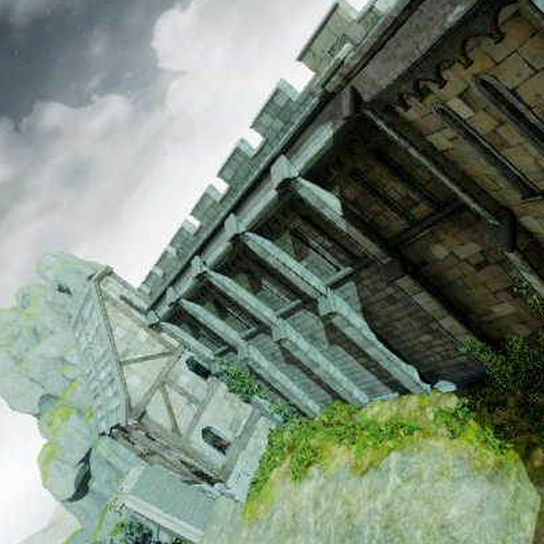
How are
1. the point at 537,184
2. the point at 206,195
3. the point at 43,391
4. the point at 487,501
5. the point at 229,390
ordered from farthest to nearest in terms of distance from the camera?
the point at 43,391 → the point at 229,390 → the point at 206,195 → the point at 487,501 → the point at 537,184

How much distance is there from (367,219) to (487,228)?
13.1 ft

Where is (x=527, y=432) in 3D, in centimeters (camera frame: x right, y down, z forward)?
(714, 441, 1245)

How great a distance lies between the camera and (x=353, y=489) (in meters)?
16.5

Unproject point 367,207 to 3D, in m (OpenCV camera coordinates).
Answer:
(2.85, -1.96, 12.72)

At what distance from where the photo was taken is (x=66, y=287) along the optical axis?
54.0m

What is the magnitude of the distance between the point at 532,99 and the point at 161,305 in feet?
66.3

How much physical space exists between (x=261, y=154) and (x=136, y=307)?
13504 mm

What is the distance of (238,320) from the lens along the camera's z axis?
21228mm

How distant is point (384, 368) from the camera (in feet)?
55.3

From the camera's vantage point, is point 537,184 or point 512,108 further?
point 537,184

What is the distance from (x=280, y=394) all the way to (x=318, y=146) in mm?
16029

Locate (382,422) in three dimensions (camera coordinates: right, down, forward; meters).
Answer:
(4.26, 5.71, 17.22)

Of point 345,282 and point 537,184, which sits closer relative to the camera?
point 537,184

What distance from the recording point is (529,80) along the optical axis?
6.01 m

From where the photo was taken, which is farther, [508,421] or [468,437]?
[468,437]

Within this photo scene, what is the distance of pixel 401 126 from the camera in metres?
8.51

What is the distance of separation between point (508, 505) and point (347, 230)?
8322 millimetres

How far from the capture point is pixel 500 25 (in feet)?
18.5

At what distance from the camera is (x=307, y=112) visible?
1094cm

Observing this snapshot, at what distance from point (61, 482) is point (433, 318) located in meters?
32.5

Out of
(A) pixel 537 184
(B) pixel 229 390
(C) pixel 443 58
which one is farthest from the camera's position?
(B) pixel 229 390

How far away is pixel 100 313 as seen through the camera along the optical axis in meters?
23.5
